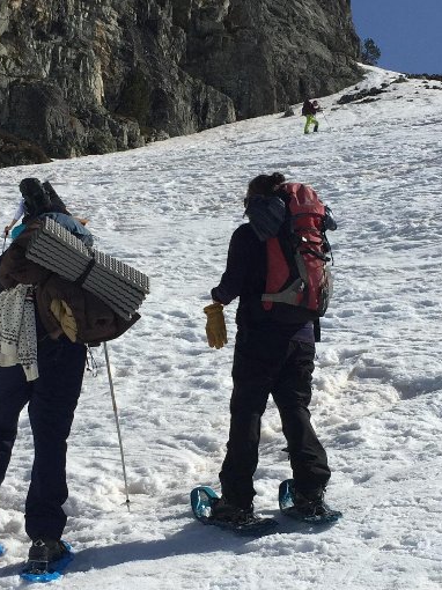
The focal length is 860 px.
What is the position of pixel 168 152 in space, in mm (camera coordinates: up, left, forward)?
(4953, 1824, 30187)

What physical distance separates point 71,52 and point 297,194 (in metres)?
39.9

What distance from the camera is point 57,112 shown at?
40.3m

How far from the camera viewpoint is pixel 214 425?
7135mm

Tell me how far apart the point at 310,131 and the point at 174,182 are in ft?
42.8

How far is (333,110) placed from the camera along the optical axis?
137 ft

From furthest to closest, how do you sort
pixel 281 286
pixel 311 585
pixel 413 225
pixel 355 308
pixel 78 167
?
pixel 78 167 > pixel 413 225 > pixel 355 308 > pixel 281 286 > pixel 311 585

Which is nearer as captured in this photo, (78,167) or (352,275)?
(352,275)

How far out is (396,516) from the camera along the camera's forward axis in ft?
17.0

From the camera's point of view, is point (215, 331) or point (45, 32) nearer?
point (215, 331)

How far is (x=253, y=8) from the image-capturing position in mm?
52905

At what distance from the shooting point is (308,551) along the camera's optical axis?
484cm

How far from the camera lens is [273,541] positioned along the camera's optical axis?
502 centimetres

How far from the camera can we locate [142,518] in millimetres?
5462

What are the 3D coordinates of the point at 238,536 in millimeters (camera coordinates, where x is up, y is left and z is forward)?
(-1452, -108, 5161)

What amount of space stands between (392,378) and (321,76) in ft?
155

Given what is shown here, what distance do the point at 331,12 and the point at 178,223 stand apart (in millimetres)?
50986

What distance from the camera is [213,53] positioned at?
49775mm

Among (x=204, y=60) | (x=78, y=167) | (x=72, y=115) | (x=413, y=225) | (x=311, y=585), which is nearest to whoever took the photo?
(x=311, y=585)

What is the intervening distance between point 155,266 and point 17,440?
6.48 m

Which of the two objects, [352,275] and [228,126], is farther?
[228,126]

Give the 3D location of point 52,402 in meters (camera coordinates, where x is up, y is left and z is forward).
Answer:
(-0.58, 0.91, 4.67)

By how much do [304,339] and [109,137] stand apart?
37749 mm
